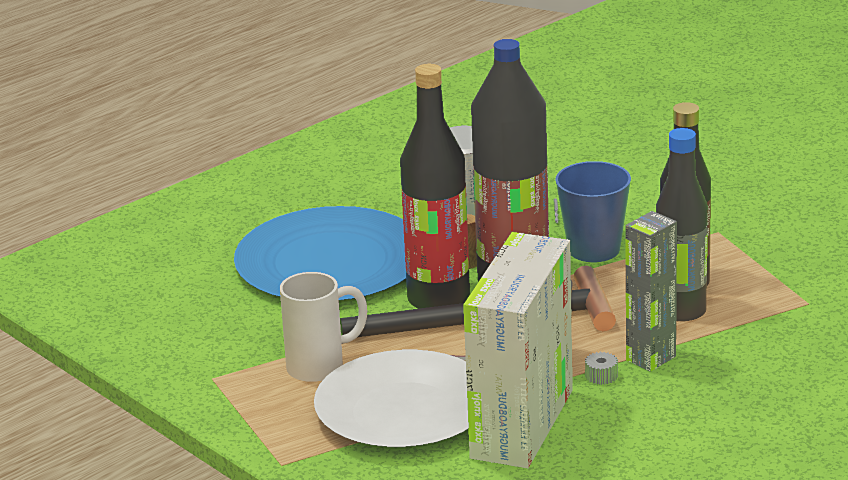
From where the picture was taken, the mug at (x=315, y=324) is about 2.88 m away.
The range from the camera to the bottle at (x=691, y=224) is 2.93 m.
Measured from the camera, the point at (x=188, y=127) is 5.20 m away.
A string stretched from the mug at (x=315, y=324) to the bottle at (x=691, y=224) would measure 0.45 m.
